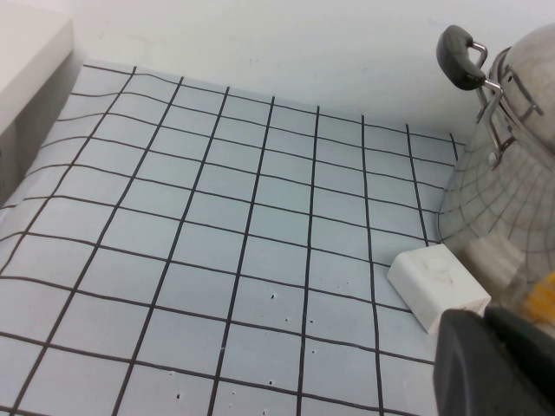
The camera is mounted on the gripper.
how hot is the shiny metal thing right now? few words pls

Can't tell from a photo

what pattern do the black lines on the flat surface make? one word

Grid

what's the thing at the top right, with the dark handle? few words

A shiny metal pot or kettle

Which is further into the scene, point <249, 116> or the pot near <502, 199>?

Point <249, 116>

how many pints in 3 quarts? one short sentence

There are 6 pints in 3 quarts.

